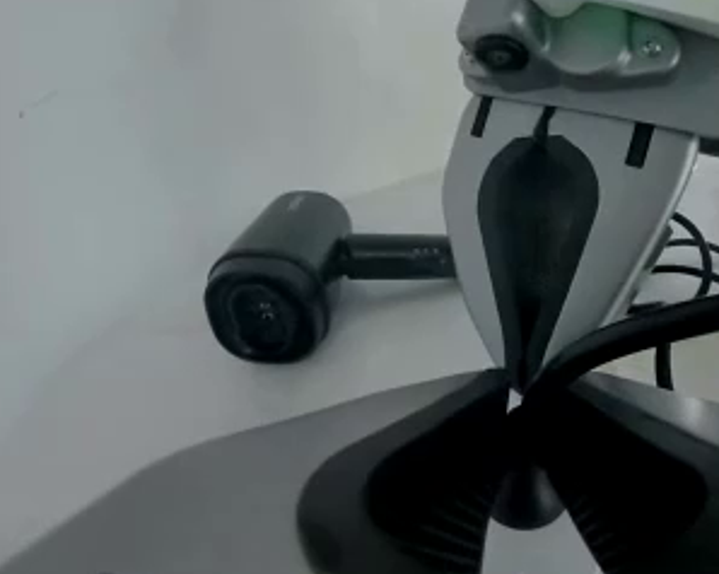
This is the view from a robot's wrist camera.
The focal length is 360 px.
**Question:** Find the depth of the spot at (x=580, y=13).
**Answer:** 0.065m

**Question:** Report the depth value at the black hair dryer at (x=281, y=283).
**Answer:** 0.200m

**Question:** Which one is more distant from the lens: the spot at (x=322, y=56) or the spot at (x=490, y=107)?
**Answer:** the spot at (x=322, y=56)

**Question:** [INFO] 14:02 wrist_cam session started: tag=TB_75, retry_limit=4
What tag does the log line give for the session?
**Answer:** The session's tag is TB_75.

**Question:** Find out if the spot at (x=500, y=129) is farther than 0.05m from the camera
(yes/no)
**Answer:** yes

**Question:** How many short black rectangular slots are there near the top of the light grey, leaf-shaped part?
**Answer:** There are two short black slots.

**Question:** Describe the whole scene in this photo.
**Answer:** A black hair dryer lies on its side on a pale surface, with its round end facing the camera. Grey and black gripper parts fill much of the right side and the bottom of the view. Black cords run along the right edge.

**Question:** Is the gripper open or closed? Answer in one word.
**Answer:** Closed

